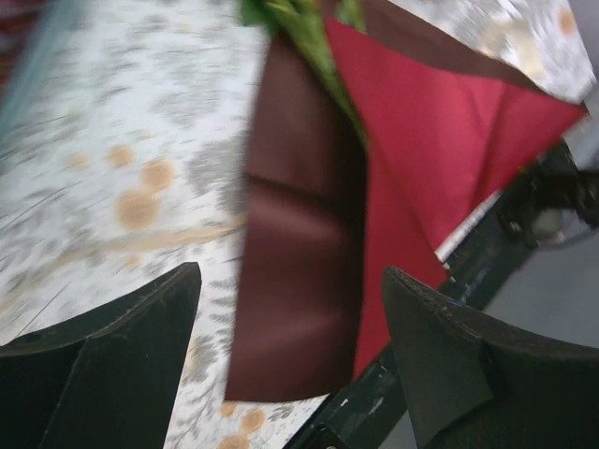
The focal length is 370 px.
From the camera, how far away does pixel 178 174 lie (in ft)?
1.245

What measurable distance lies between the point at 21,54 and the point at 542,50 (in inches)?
27.39

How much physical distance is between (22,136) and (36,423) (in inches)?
13.73

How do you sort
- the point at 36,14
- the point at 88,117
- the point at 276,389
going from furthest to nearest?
the point at 276,389
the point at 88,117
the point at 36,14

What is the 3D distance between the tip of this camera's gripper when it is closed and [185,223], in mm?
263

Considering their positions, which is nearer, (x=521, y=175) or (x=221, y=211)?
(x=221, y=211)

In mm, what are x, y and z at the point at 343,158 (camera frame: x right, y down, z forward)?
(64, -86, 455)

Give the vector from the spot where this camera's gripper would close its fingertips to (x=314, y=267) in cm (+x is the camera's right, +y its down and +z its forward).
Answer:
(2.8, 3.1, 29.8)

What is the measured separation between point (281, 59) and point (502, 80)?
13.40 inches

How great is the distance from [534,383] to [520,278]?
667 millimetres

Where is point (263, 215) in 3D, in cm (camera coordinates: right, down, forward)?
(-3.3, -1.4, 42.1)

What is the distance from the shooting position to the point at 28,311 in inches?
13.31

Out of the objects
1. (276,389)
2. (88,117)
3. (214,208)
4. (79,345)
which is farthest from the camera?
(276,389)

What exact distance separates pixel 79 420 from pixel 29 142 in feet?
1.124

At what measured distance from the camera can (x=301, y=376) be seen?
1.499 feet

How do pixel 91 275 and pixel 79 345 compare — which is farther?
pixel 91 275

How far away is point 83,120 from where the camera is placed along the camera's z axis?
341mm

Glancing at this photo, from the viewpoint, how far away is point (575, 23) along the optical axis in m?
0.608

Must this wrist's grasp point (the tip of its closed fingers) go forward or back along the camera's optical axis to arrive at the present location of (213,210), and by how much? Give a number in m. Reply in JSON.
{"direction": "forward", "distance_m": 0.248}

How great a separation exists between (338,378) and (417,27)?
47.1 cm

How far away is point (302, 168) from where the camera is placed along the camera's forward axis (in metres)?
0.434

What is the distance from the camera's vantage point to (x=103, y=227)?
14.02 inches

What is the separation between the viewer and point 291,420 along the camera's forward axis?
46.2cm

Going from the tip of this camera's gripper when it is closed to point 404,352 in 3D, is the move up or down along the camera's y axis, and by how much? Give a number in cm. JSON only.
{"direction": "down", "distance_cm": 2.2}

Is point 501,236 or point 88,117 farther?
point 501,236

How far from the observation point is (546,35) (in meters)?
0.583

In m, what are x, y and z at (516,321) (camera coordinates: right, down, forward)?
(0.386, 0.161, 0.625)
